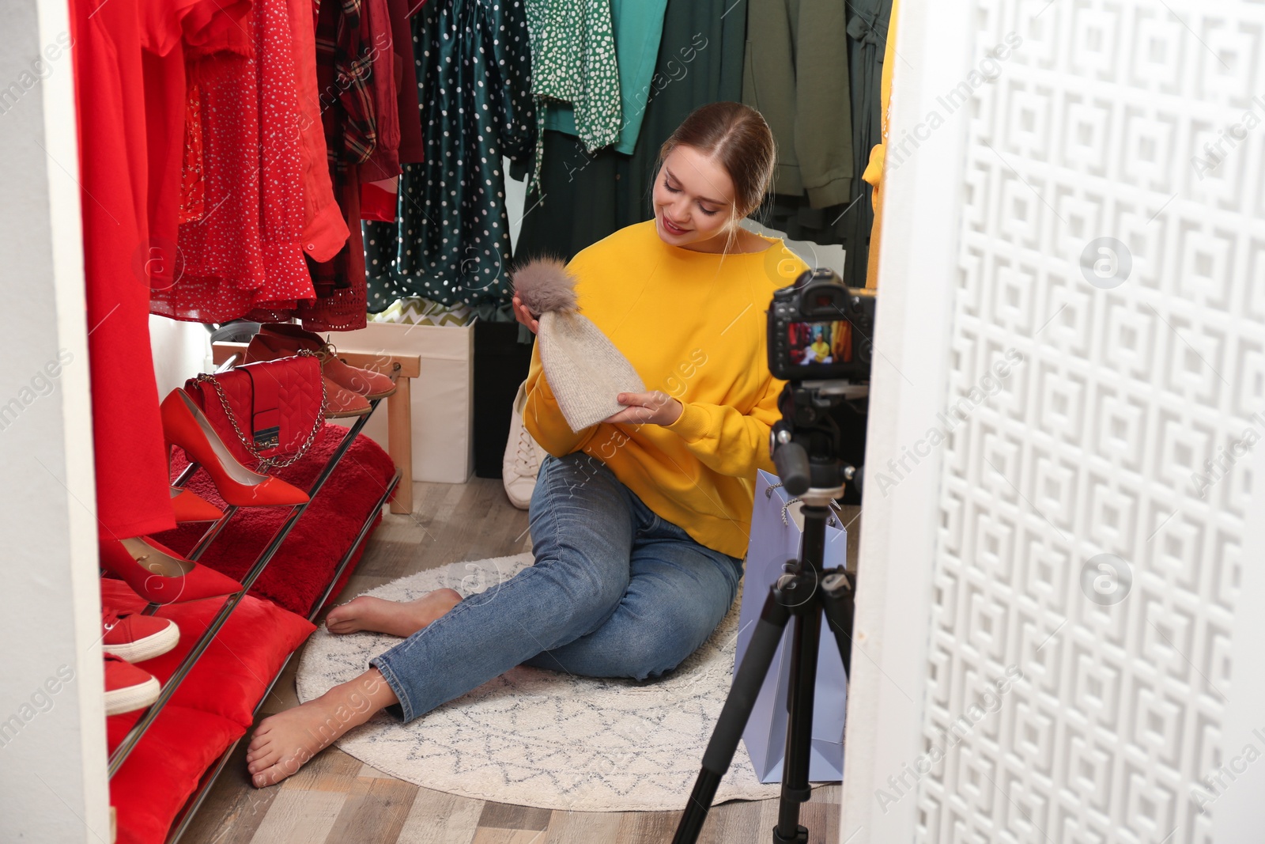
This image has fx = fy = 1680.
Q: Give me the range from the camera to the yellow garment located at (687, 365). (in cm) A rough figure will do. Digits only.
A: 261
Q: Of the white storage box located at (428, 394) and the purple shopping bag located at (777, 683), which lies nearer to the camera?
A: purple shopping bag
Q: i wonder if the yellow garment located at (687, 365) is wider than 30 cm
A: yes
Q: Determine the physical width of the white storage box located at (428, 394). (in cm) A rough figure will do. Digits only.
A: 31
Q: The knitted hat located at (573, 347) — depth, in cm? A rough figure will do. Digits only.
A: 247
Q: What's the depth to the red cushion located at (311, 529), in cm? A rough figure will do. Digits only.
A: 288
